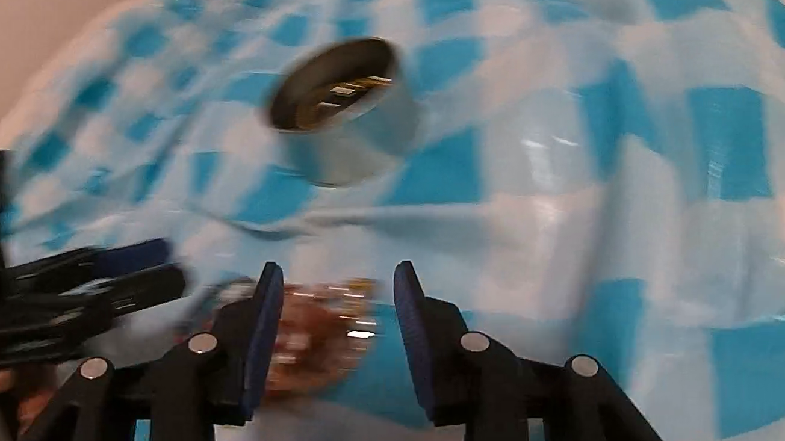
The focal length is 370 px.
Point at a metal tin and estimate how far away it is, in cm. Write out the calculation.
Pixel: (362, 134)
Edges: (285, 144), (406, 83)
Span in pixels = sqrt((406 - 285)^2 + (144 - 83)^2) = 136 px
Actual span ≈ 7.9 cm
Depth = focal length * actual span / span in pixels = 370 * 7.9 / 136 = 21.5 cm
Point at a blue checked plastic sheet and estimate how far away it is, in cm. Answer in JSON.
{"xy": [606, 185], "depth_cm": 12.5}
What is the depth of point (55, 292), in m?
0.17
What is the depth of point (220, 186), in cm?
27.6
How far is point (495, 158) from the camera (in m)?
0.16
